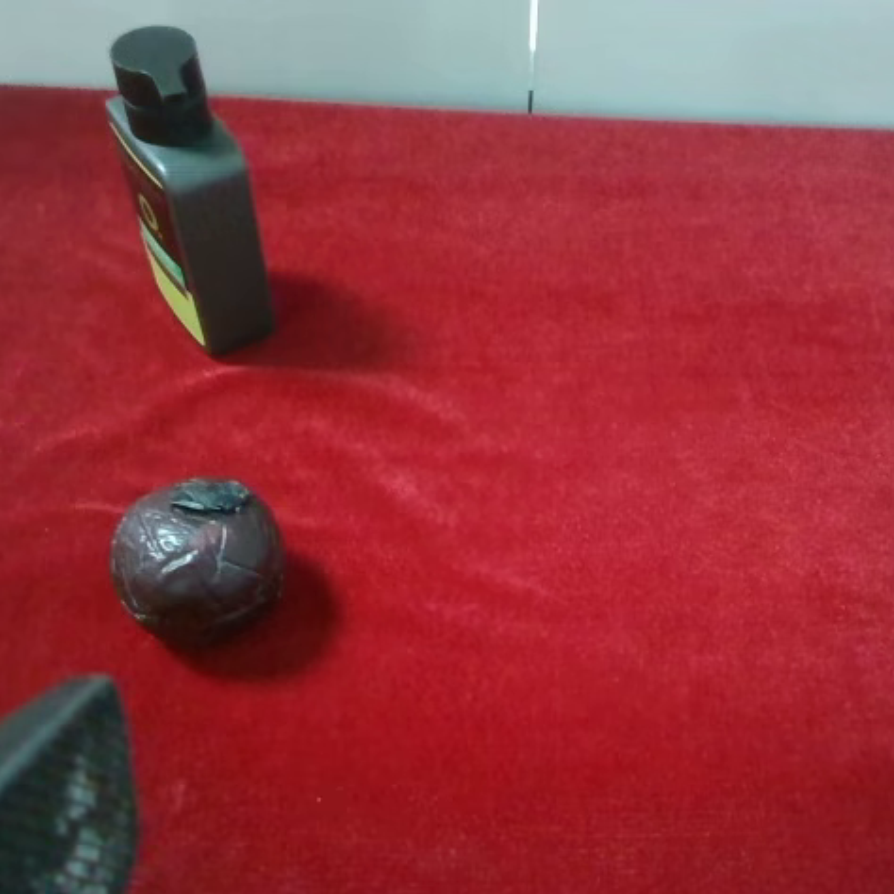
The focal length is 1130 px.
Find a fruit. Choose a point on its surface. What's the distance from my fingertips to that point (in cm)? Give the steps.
Where the fingertips would meet: at (568, 750), depth: about 12.0 cm
Fruit: at (198, 551), depth: about 38.5 cm
Forward = object depth - fingertip depth = 38.5 - 12.0 = 26.5 cm
Right of the fingertips: about -11.4 cm
Down from the fingertips: about 0.1 cm
Distance = sqrt(forward^2 + right^2 + down^2) = sqrt(26.5^2 + (-11.4)^2 + 0.1^2) = 28.8 cm
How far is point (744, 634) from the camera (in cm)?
43.1
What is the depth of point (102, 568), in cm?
44.0
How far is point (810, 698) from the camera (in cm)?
41.5
